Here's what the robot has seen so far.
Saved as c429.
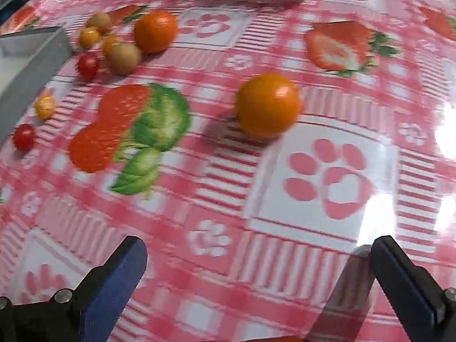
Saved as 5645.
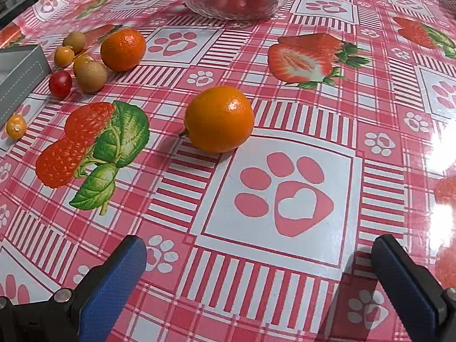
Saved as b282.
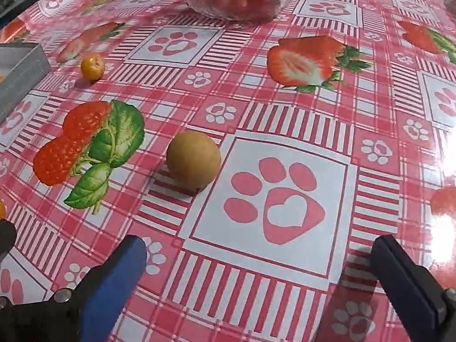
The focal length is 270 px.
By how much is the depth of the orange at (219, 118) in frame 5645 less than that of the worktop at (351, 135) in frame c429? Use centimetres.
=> 2.4 cm
